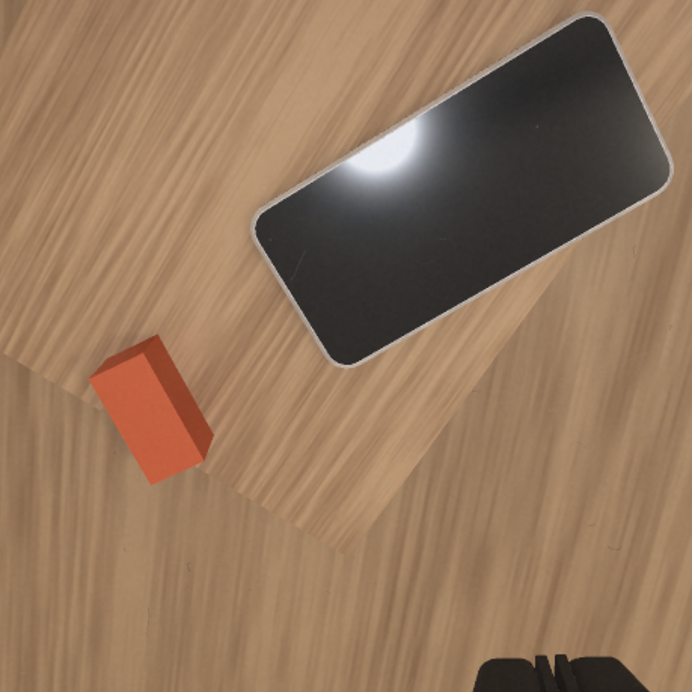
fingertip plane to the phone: 10.6 inches
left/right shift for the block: 4.1 inches left
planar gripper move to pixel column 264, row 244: 2.4 inches left / 0.4 inches up
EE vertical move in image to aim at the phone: Up
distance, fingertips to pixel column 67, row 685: 14.9 inches
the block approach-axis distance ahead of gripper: 9.7 inches
